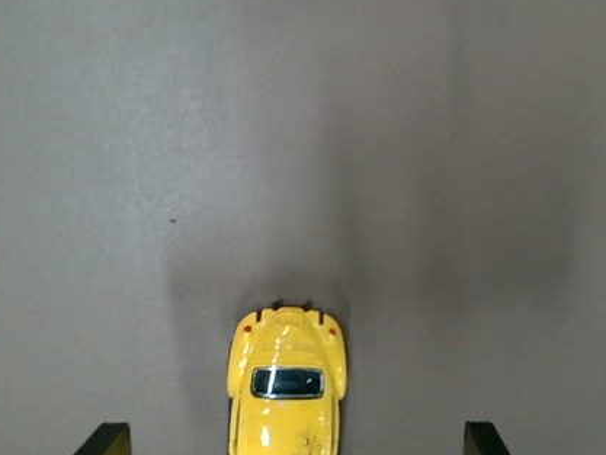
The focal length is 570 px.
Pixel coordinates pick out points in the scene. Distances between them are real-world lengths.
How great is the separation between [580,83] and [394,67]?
0.07 m

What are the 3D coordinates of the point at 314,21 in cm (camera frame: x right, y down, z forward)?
(0.4, -7.4, 20.1)

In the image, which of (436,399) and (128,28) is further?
(436,399)

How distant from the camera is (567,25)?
0.20m

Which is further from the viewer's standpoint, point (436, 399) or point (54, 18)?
point (436, 399)

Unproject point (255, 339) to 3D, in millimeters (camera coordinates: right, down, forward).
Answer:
(-17, 40, 203)

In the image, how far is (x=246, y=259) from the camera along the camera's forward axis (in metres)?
0.21

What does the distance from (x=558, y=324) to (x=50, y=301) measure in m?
0.20

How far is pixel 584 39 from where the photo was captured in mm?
202

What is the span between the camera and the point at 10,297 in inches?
8.46

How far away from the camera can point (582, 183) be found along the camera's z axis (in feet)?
0.69

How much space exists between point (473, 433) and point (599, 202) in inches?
4.73

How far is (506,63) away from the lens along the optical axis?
20.3 cm

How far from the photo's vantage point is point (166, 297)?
0.707 ft

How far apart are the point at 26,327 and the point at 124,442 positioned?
0.09 meters

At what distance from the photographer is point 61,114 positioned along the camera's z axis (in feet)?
0.67
